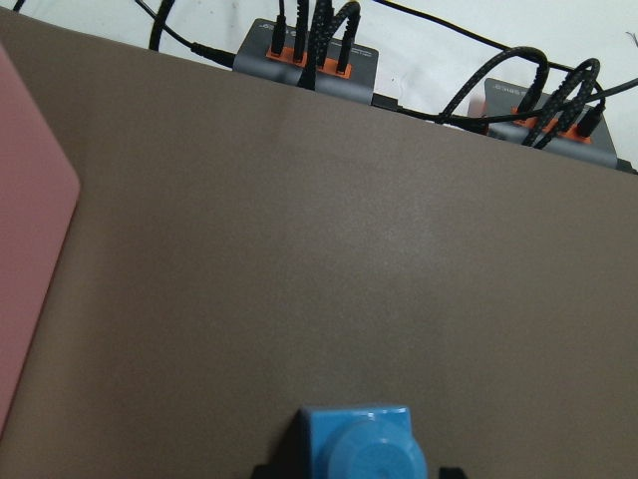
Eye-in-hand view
**does point (31, 220) sit further than 10 cm away from the lens
Return a boolean.**
true

**does point (242, 99) sit further than 40 cm away from the lens
Return a boolean.**
false

**does point (440, 151) sit further than 50 cm away from the lens
Return a boolean.**
false

